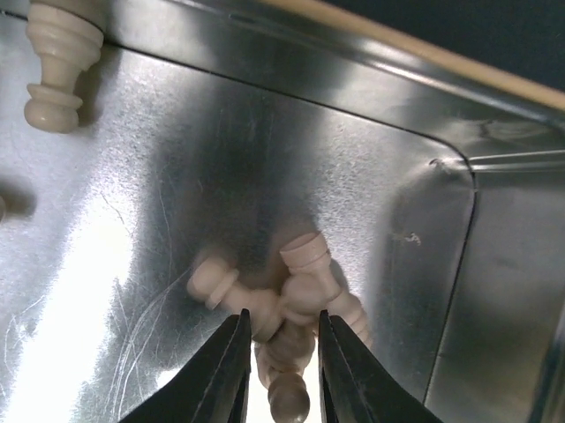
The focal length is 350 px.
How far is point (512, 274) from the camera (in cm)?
10.2
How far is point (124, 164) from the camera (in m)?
0.10
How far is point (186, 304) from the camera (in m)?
0.11
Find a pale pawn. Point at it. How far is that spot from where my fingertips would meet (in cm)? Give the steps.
Where the fingertips would meet: at (285, 333), depth ≈ 9.6 cm
Pale pawn: at (214, 285), depth ≈ 10.3 cm
Ahead = object depth - fingertip depth = 10.3 - 9.6 = 0.7 cm
Right of the fingertips ≈ -2.1 cm
Down from the fingertips ≈ -1.2 cm
Total distance = sqrt(ahead^2 + right^2 + down^2) = sqrt(0.7^2 + (-2.1)^2 + (-1.2)^2) = 2.5 cm
